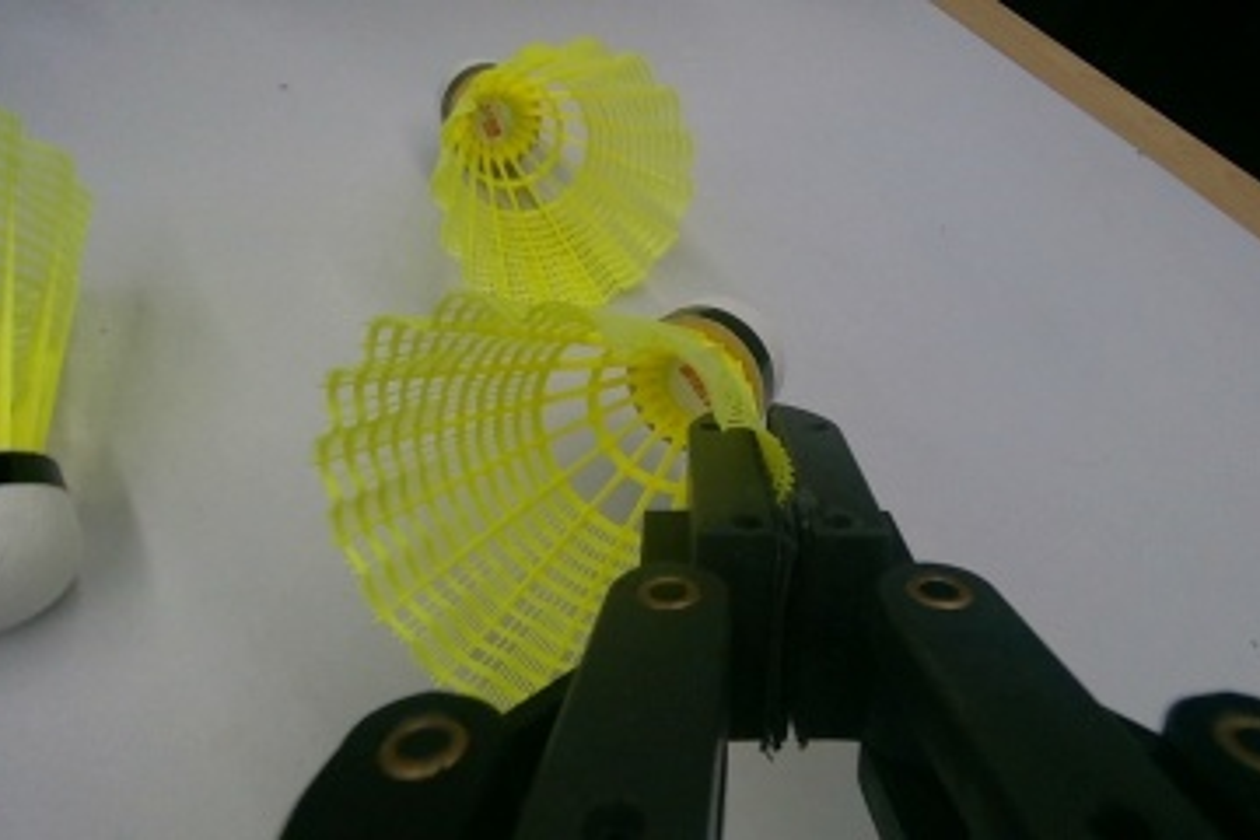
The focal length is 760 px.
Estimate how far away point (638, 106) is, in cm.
18.2
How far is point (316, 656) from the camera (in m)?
0.13
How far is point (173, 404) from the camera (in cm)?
15.7
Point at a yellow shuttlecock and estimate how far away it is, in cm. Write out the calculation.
Location: (561, 187)
Edge pixels: (439, 171), (687, 171)
Apparent span = 687 - 439 = 248 px
Real span ≈ 6.3 cm
Distance = focal length * real span / apparent span = 760 * 6.3 / 248 = 19.3 cm
